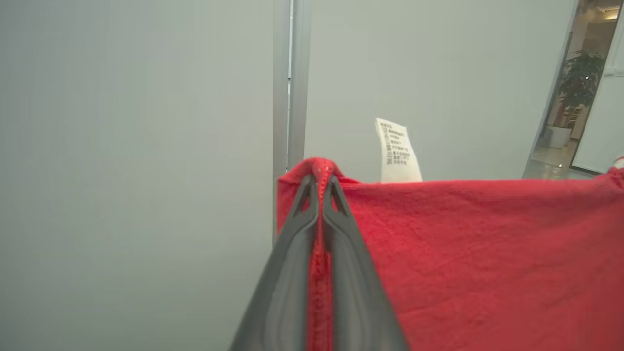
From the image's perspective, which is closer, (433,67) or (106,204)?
(106,204)

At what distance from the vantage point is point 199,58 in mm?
414

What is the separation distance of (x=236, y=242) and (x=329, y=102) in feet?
1.270

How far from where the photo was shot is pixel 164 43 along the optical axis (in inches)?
15.26

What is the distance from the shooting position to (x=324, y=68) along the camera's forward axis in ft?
1.674

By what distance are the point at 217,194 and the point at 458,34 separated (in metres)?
0.718

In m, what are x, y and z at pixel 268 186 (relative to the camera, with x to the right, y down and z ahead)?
(-0.097, 0.045, 0.540)

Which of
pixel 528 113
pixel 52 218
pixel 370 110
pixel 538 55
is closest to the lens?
pixel 52 218

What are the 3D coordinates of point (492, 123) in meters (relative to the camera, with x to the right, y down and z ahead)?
(0.595, -0.145, 0.763)

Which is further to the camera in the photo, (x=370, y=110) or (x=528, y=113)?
(x=528, y=113)

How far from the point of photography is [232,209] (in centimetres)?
52.3

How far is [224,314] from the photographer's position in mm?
597

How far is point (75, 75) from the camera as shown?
1.163 feet

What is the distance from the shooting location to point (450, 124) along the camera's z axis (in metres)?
0.696

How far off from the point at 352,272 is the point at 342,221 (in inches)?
0.73

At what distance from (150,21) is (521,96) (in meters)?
1.054

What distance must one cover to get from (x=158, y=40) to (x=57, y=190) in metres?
0.313

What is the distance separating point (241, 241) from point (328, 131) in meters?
0.331

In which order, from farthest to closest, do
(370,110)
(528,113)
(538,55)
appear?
(528,113) → (538,55) → (370,110)

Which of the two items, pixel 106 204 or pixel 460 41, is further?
pixel 460 41

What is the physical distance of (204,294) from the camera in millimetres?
559

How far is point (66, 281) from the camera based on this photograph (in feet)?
1.430

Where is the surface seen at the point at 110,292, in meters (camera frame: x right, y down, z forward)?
(-0.419, 0.262, 0.475)
